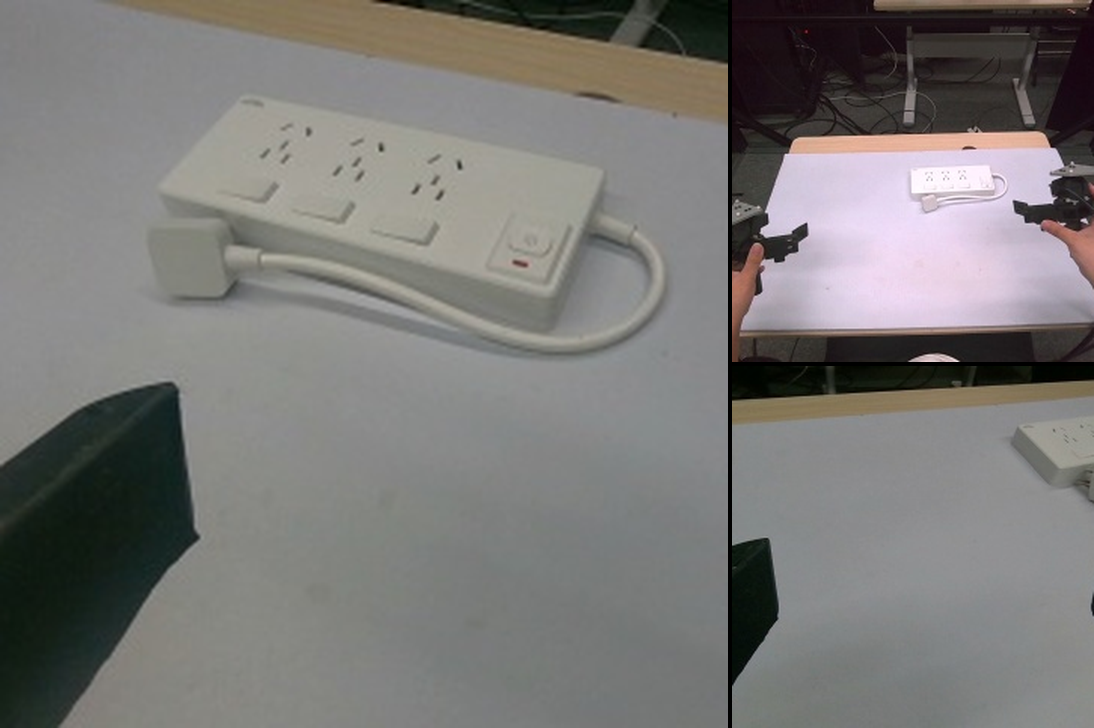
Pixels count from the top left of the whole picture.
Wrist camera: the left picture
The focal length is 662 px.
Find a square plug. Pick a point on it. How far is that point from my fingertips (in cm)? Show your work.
Where the fingertips would meet: pixel (497, 401), depth ≈ 11.2 cm
Square plug: pixel (189, 262), depth ≈ 31.0 cm
Forward = object depth − fingertip depth = 31.0 − 11.2 = 19.8 cm
Right of the fingertips ≈ -12.9 cm
Down from the fingertips ≈ -5.4 cm
Distance = √(forward² + right² + down²) = √(19.8² + (-12.9)² + (-5.4)²) = 24.2 cm
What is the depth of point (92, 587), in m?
0.07
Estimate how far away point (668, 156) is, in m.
0.36
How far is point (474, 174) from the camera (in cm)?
32.5
